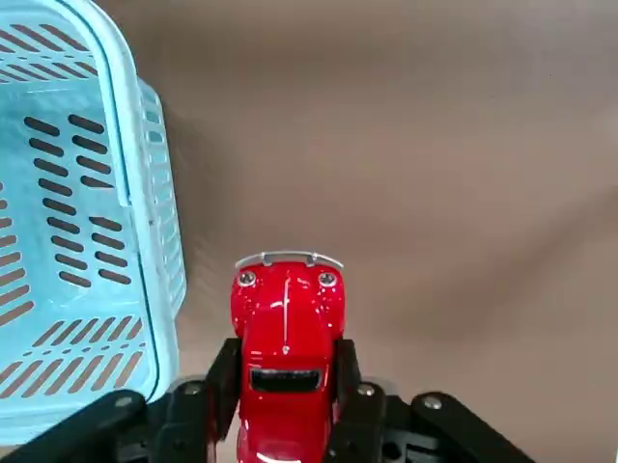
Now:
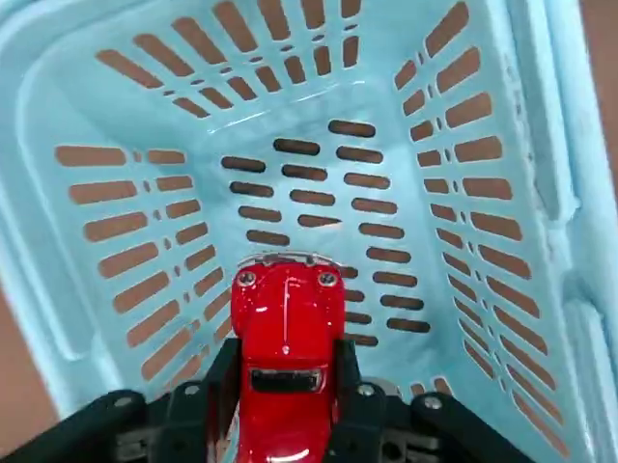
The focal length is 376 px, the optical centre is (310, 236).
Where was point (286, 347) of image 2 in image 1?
moved
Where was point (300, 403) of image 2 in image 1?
moved
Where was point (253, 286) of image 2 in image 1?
moved
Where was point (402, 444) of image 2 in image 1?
on the gripper
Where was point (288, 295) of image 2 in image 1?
moved
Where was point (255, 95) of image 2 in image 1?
[47, 78]
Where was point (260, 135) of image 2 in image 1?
[58, 108]
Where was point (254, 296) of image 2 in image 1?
moved
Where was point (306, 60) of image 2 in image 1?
[73, 66]
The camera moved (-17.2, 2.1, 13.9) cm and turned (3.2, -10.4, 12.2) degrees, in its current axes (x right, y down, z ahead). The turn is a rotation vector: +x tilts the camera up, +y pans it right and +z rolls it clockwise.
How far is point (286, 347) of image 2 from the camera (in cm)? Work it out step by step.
In image 1: it moved, so can't triangulate
Depth ≈ 12.7 cm
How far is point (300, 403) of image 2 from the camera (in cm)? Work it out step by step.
In image 1: it moved, so can't triangulate
Depth ≈ 12.8 cm
